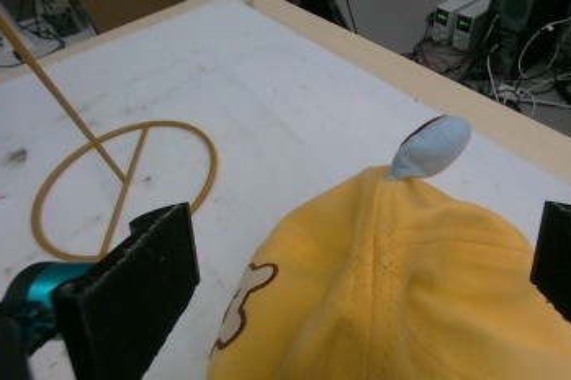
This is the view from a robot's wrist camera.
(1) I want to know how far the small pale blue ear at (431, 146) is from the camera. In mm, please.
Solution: 128 mm
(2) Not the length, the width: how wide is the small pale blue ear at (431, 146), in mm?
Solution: 19 mm
